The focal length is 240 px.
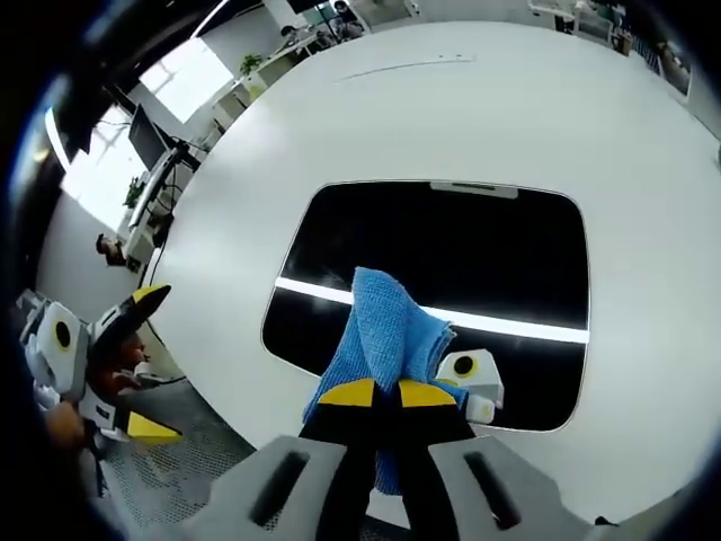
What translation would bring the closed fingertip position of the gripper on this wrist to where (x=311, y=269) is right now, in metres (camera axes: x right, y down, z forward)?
(-0.061, -0.059, 0.056)

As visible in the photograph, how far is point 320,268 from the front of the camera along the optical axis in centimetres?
18.1

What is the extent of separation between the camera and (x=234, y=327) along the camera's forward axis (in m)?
0.203

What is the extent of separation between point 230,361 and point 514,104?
0.416 metres

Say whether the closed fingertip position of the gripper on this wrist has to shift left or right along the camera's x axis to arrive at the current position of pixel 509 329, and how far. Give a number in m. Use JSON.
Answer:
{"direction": "right", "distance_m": 0.065}

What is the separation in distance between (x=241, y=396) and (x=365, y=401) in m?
0.158

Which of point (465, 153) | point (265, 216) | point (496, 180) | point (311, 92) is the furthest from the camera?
point (311, 92)

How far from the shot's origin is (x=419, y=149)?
201mm

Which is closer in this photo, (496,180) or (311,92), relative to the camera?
(496,180)

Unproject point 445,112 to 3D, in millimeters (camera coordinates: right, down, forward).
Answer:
(80, -185, 214)

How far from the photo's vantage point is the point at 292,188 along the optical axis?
24.9 cm

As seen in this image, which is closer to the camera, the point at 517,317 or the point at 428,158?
the point at 517,317

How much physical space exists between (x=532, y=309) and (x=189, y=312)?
37.1 centimetres

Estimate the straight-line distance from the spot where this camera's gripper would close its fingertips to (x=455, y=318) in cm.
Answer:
4.7

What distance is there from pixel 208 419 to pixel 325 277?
0.207 meters

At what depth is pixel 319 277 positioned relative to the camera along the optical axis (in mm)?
178

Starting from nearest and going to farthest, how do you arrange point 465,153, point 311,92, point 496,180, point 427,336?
point 427,336 < point 496,180 < point 465,153 < point 311,92

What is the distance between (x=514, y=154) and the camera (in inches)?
6.40

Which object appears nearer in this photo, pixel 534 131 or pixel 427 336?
pixel 427 336

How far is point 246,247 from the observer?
24.1 cm

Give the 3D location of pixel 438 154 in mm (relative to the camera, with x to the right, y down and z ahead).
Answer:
(58, -109, 190)

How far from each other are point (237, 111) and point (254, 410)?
486.2cm

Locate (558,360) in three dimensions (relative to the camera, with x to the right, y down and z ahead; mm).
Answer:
(104, 48, 98)

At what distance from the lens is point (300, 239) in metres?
0.203

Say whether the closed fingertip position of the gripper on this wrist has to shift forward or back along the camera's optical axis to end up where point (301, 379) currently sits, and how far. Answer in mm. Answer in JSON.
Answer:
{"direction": "forward", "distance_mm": 29}

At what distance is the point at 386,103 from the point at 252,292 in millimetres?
290

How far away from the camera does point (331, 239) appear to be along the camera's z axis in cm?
18.8
